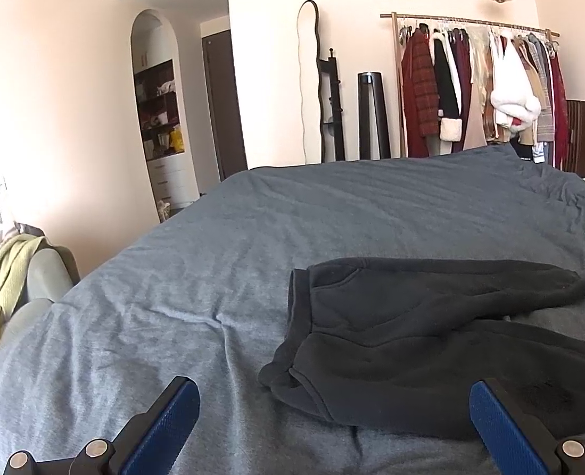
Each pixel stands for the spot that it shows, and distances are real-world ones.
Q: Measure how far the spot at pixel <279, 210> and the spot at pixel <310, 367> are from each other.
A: The 3D distance between the spot at pixel <279, 210> and the spot at pixel <310, 367> comes to 72.4 centimetres.
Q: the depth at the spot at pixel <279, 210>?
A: The spot at pixel <279, 210> lies at roughly 99.6 centimetres from the camera.
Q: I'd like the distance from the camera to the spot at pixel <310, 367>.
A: The spot at pixel <310, 367> has a depth from the camera of 30.6 centimetres.
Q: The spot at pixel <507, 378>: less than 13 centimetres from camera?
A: no
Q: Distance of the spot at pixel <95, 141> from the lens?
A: The spot at pixel <95, 141> is at a depth of 212.0 centimetres.
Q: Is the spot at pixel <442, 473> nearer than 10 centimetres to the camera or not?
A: no
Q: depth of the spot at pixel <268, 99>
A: Seen from the camera, the spot at pixel <268, 99> lies at a depth of 205.0 centimetres.
